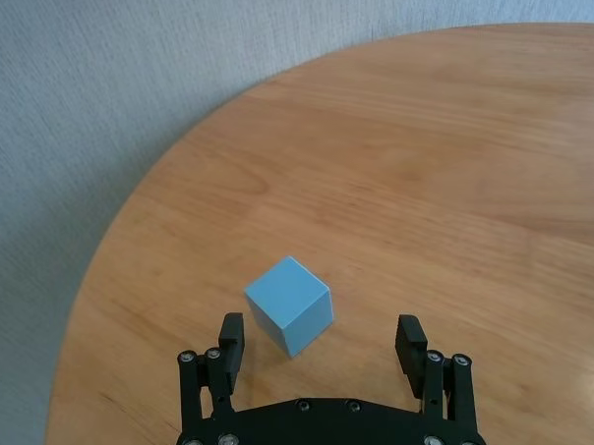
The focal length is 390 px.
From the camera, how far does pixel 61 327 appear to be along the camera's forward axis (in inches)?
17.56

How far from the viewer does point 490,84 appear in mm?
336

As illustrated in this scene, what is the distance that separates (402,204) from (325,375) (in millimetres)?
123

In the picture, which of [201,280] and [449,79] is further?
[449,79]

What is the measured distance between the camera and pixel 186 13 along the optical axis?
0.327 m

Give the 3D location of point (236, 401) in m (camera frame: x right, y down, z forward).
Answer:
(-0.028, 0.083, 0.178)

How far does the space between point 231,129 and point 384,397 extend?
0.253 meters

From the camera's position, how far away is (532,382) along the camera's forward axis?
167 mm

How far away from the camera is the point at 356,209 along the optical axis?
25.3 centimetres

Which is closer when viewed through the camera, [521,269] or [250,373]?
[250,373]

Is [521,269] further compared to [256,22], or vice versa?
[256,22]

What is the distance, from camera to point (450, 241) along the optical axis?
0.741ft

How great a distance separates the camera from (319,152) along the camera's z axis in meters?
0.301

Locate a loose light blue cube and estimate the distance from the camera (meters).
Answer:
(289, 305), 0.175 meters

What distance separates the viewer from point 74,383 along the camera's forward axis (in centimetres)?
19.4

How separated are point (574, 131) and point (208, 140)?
283 mm

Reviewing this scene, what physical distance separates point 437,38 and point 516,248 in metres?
0.287

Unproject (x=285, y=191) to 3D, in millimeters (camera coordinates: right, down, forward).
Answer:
(-8, -22, 275)
